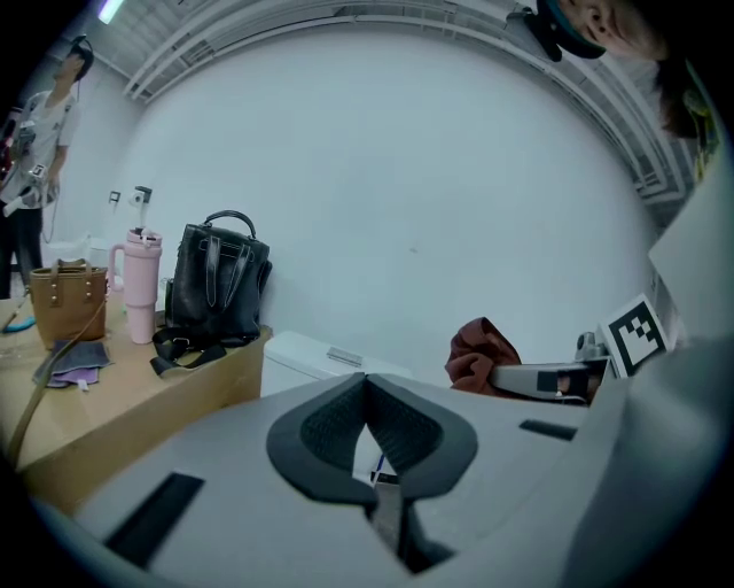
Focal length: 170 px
How far apart, point to point, are the black handbag at (218, 283) and the tank at (326, 356)? Measure in centimeters. Just the number. -> 31.2
How far apart, point to point, are pixel (415, 300) and pixel (224, 347)? Measure in centimeters. Just the number. -> 55.8
How far apart, point to point, are pixel (335, 338) and pixel (474, 303)? Measure in centimeters. Just the number. -> 47.3
How far apart, point to point, are pixel (227, 288) and pixel (367, 201)? Measure in centimeters. Just the number. -> 47.6
What depth would a depth sensor at the camera report for pixel (335, 338)? Measure in centimeters. Just the number. -> 55.2
Where along the depth axis is pixel (474, 303), counting from the camera? Measure in centimeters. Just the number. -> 51.8
